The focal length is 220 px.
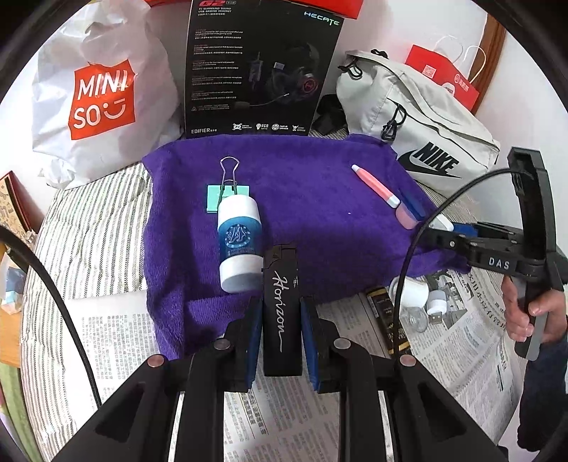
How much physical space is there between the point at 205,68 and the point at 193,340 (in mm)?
308

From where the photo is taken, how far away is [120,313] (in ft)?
0.441

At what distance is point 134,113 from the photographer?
167 millimetres

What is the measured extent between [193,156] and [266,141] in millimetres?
94

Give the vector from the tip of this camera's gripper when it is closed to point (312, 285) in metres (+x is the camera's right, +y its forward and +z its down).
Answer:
(0.027, 0.049, -0.003)

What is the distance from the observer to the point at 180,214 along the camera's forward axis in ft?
0.615

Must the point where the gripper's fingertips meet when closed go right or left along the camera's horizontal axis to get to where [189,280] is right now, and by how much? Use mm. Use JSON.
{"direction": "left", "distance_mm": 68}

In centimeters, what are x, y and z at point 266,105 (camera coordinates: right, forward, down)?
(-2.2, 28.1, -21.6)

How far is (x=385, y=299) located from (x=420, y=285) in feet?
0.124

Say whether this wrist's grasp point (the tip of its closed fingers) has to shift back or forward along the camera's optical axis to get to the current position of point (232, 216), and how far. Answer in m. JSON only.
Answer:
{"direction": "forward", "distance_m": 0.034}

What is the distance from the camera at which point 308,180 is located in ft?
0.866

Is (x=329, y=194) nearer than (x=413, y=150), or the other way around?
(x=329, y=194)

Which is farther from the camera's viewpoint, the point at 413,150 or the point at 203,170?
the point at 413,150

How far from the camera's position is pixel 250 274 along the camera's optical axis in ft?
0.464

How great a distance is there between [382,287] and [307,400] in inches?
4.73

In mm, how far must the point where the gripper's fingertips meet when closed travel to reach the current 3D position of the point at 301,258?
71

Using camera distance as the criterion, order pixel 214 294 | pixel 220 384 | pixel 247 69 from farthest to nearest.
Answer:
pixel 247 69 > pixel 214 294 > pixel 220 384

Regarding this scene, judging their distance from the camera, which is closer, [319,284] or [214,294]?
[214,294]

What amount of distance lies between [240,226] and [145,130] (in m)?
0.198

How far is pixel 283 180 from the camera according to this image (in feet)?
0.834

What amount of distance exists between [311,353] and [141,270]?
0.161 meters

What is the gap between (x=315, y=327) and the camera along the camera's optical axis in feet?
0.297

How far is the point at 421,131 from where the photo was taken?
26.6cm

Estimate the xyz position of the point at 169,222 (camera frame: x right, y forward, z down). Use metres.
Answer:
(-0.092, 0.165, -0.020)

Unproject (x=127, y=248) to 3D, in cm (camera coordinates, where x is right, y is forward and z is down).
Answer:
(-14.7, 17.2, 0.2)

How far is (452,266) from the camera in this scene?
22.3 cm

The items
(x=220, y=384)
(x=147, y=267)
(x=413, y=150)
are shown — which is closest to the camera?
(x=220, y=384)
